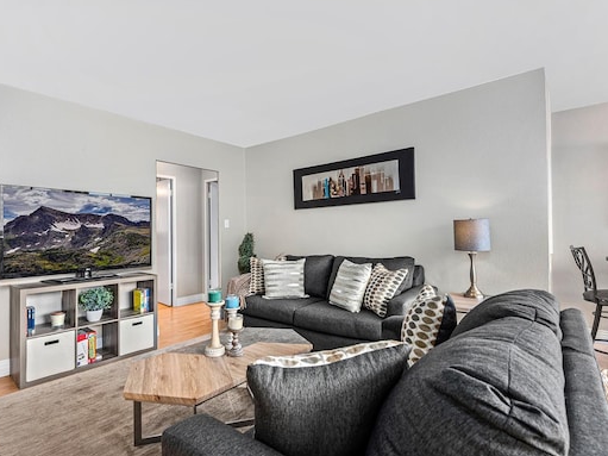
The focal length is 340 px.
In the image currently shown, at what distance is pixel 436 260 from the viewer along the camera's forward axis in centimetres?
344

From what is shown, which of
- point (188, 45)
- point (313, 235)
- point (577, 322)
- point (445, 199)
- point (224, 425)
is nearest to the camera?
point (224, 425)

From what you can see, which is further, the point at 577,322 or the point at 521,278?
the point at 521,278

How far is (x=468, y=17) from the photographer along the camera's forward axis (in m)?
2.15

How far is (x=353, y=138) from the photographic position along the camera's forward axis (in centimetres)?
402

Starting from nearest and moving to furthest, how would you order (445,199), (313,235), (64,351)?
(64,351) < (445,199) < (313,235)

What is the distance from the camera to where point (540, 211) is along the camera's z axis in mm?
2906

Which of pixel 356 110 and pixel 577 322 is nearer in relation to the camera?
pixel 577 322

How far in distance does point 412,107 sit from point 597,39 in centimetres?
145

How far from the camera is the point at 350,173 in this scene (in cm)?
402

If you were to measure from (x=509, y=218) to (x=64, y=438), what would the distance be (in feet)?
11.8

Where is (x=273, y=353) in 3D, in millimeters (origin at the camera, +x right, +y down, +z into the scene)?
(-197, 780, 2132)

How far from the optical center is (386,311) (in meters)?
2.91

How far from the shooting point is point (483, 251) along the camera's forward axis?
3.13 metres

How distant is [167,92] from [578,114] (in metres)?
4.19

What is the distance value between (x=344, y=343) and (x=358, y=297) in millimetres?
434

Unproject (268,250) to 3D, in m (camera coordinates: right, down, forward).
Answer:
(-0.52, 0.32, 4.89)

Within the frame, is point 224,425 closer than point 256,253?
Yes

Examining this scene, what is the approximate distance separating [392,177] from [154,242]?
108 inches

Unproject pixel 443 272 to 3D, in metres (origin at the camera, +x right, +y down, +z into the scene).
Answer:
(1.35, 0.43, 3.37)

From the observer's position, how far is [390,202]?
374 cm

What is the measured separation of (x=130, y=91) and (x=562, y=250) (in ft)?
15.2

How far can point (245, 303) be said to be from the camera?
11.9 feet
